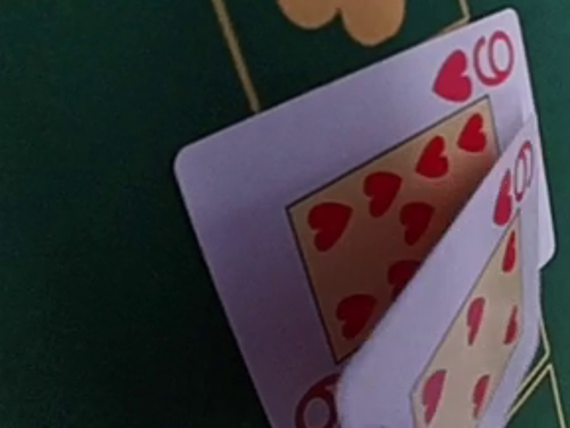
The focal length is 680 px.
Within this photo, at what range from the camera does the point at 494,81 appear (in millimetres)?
137

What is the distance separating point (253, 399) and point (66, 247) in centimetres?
4.1

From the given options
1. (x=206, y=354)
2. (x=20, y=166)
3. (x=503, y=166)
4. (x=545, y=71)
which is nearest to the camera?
(x=20, y=166)

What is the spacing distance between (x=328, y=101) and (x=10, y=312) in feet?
0.197

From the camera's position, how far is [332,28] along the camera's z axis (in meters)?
0.110

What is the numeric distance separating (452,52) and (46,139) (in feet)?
0.266

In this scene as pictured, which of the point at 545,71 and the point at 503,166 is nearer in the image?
the point at 503,166

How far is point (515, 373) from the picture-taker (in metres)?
0.147

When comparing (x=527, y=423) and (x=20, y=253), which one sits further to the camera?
(x=527, y=423)

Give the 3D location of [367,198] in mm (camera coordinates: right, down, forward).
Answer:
(15, -3, 119)

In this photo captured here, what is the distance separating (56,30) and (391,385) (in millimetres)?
67

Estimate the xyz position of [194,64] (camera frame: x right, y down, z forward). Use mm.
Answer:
(-13, -21, 95)

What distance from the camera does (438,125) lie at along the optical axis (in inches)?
5.06

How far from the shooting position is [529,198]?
145 millimetres

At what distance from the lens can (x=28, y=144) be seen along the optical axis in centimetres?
8.3

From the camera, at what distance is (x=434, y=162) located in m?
0.129

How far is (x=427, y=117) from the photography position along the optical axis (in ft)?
0.414

